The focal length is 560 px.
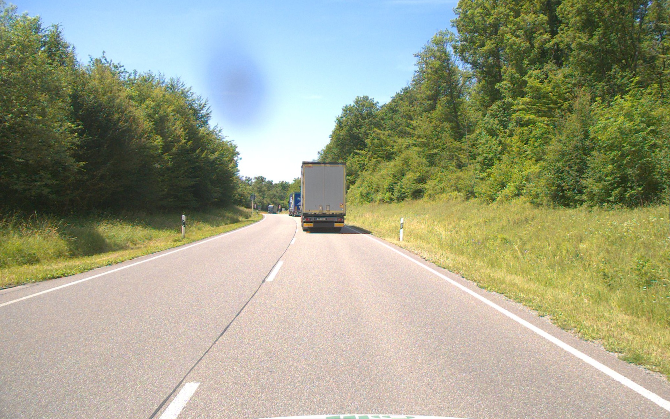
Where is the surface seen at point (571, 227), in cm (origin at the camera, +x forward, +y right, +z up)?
(1879, 771, -68)

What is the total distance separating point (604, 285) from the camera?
10.9m

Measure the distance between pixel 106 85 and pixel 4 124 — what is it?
962 cm

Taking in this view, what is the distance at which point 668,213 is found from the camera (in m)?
15.8

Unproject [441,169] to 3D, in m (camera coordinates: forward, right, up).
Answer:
(63.49, 11.45, 3.96)

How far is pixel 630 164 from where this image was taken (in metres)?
19.8

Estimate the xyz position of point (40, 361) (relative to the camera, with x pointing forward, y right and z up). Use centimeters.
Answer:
(556, -296, -146)

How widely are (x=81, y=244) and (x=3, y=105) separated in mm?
5279

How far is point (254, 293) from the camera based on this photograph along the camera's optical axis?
9876 mm

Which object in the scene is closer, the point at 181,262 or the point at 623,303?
the point at 623,303

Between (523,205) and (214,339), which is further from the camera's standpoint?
(523,205)

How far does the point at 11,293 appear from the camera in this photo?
9914 millimetres

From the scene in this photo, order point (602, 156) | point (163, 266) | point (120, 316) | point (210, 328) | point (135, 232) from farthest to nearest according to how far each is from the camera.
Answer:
point (135, 232) → point (602, 156) → point (163, 266) → point (120, 316) → point (210, 328)

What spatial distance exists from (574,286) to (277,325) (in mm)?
6813

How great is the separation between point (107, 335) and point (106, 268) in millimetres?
7874

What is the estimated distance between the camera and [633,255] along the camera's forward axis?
13.0 meters

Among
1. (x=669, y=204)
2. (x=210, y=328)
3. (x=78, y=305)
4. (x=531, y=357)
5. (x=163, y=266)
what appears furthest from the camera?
(x=669, y=204)

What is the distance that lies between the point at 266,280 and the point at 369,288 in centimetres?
228

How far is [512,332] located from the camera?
22.6 feet

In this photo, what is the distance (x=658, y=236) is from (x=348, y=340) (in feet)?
34.4

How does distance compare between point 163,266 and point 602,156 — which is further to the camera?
point 602,156

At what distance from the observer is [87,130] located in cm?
2859

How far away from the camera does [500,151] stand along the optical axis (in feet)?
131
